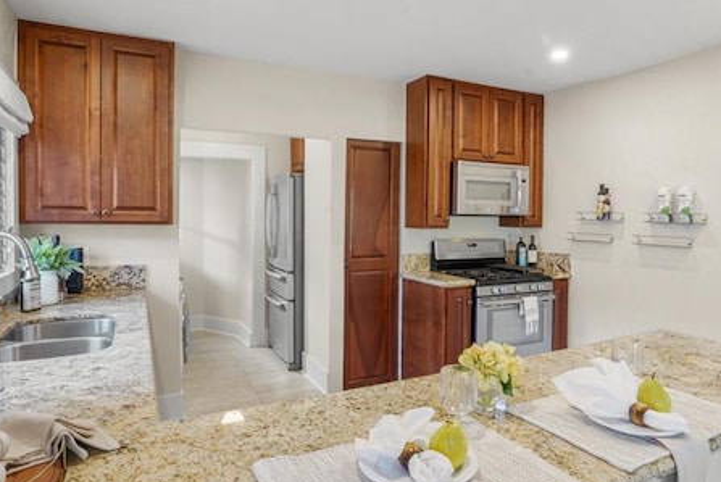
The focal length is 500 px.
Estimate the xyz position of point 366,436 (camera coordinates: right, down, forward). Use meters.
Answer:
(0.02, 0.45, 1.18)

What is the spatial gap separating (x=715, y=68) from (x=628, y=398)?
2.76 metres

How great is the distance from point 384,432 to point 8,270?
2.76 metres

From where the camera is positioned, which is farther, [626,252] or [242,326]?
[242,326]

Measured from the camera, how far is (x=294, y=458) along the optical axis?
105cm

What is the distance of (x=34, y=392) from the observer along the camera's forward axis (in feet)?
5.02

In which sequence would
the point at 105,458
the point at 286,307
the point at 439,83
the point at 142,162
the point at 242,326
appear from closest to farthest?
1. the point at 105,458
2. the point at 142,162
3. the point at 439,83
4. the point at 286,307
5. the point at 242,326

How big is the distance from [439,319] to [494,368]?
243cm

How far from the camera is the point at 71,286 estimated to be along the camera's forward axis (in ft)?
10.5

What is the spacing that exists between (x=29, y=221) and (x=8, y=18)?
111cm

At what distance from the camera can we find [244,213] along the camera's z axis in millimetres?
5891

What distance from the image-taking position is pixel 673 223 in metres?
3.20

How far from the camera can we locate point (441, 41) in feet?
10.1

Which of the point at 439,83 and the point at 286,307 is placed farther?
the point at 286,307

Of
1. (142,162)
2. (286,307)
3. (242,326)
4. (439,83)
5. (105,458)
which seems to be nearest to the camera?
(105,458)

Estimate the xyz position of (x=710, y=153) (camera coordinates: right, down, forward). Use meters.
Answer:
(2.22, -0.55, 2.99)

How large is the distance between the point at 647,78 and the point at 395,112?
1893 mm

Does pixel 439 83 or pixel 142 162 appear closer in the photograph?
pixel 142 162

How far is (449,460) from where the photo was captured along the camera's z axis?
92cm

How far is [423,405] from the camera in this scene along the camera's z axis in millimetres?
1347

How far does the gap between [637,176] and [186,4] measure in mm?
3132

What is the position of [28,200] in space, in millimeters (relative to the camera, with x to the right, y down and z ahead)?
(-1901, -236, 3045)

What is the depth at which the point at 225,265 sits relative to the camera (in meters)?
6.11
